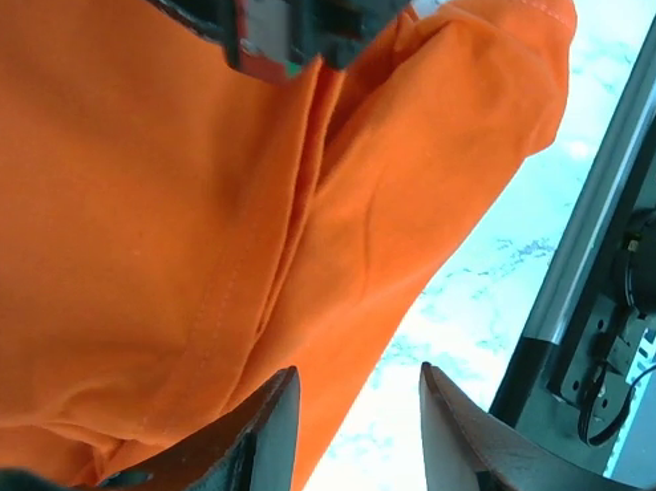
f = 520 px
For the next grasp on the orange cloth at (164, 227), shift left or shift right?
Left.
Determine the axial distance between the fingertips and the orange cloth at (164, 227).
39 mm.
